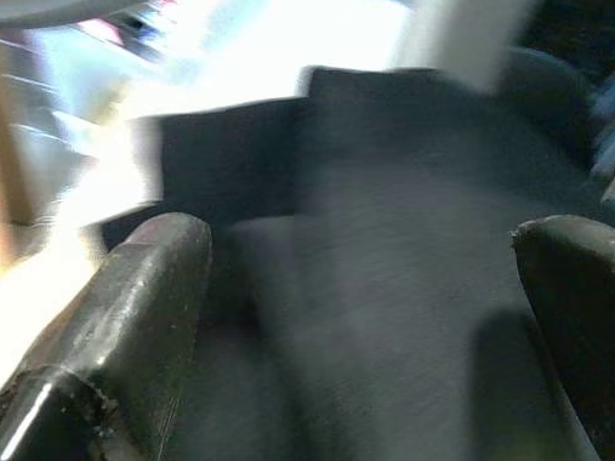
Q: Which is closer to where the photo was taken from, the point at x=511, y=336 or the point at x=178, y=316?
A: the point at x=178, y=316
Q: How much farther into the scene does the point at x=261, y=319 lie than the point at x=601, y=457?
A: 2.5 cm
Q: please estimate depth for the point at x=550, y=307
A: 9.0 cm
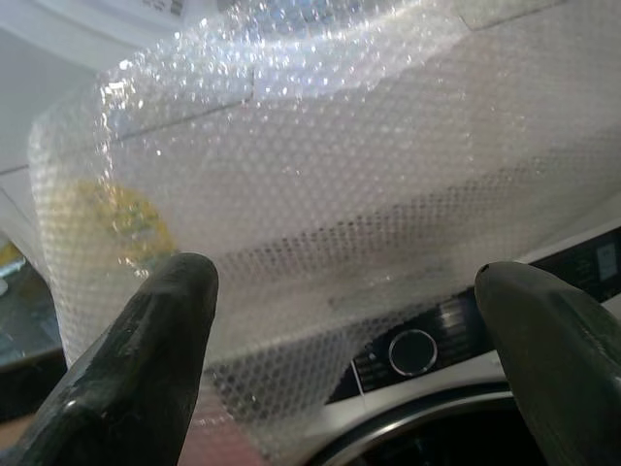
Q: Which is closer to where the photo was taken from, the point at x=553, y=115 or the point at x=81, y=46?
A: the point at x=81, y=46
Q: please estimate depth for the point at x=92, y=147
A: 22.6 cm
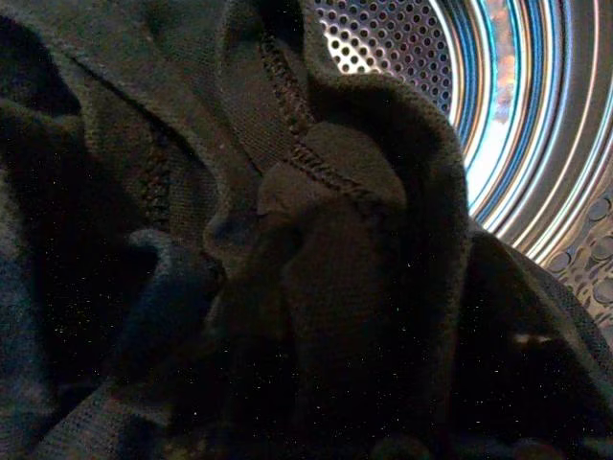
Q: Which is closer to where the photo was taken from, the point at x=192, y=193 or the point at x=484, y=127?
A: the point at x=192, y=193
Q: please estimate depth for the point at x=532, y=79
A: 40.9 cm
